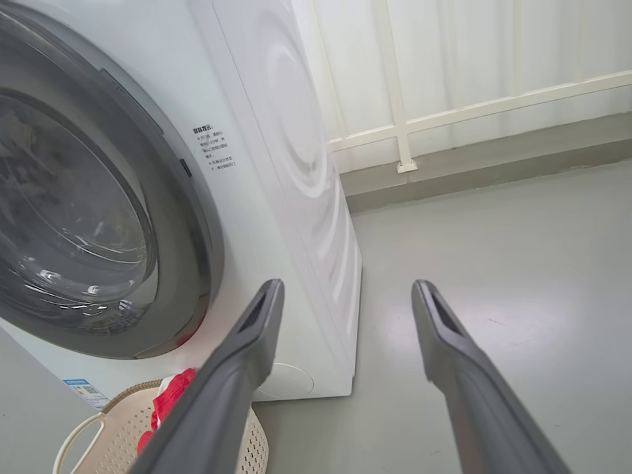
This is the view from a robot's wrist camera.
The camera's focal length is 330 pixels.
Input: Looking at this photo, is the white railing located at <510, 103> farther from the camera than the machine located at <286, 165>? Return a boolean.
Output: true
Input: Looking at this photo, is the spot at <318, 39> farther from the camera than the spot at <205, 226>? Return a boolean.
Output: true
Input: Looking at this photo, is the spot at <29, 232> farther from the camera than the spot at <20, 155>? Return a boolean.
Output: true
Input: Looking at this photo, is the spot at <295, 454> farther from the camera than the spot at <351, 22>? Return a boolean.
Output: false
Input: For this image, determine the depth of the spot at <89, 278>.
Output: 21.6 inches
